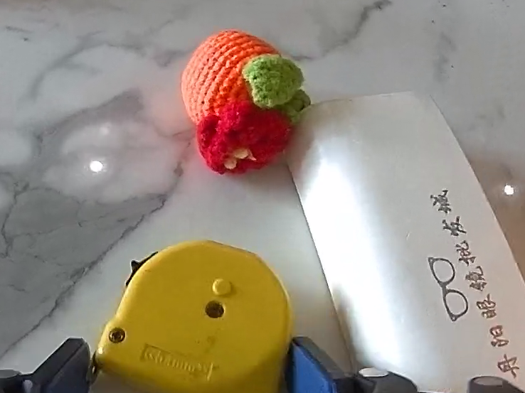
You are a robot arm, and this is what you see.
| depth reading for the plush toy at (242, 96) (mm) | 179 |
| gripper opening for the plush toy at (242, 96) (mm) | 43 |
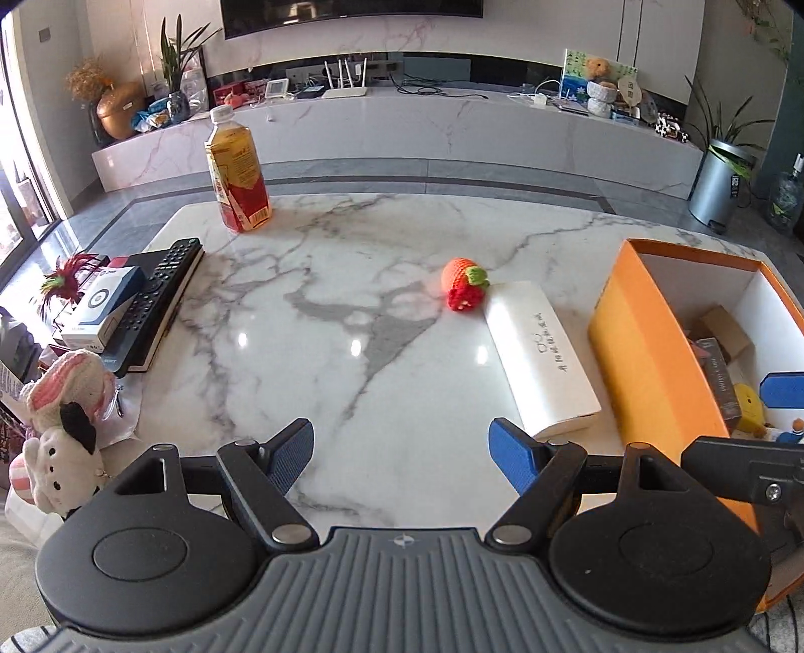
| depth reading for the remote (mm) | 322 |
